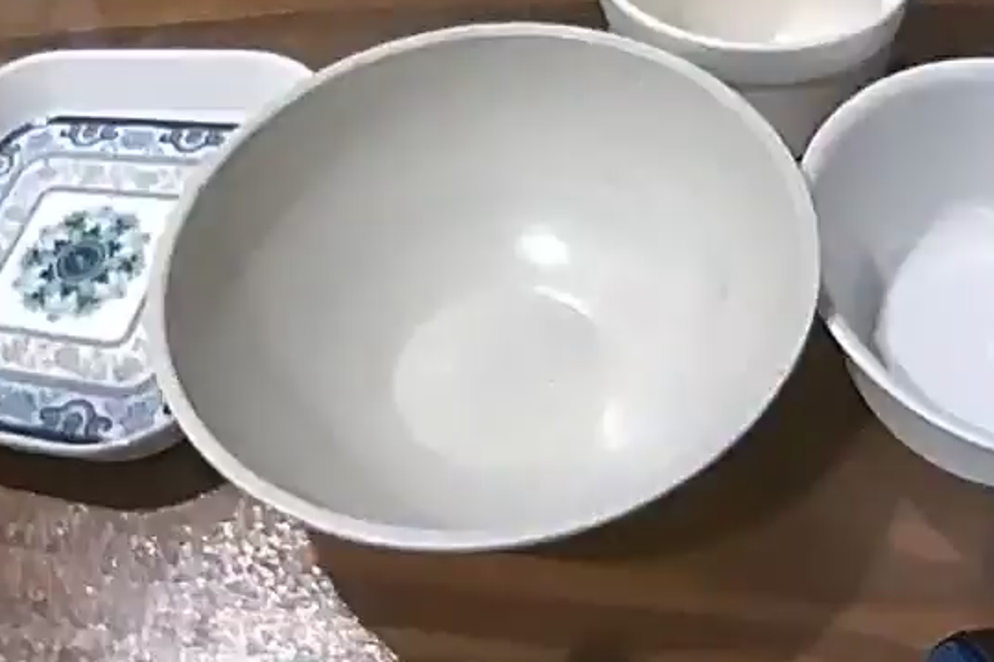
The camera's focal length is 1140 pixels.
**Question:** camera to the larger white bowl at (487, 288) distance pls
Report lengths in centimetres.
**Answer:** Roughly 29 centimetres

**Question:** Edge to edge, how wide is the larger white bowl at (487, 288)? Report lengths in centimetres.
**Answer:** Roughly 14 centimetres

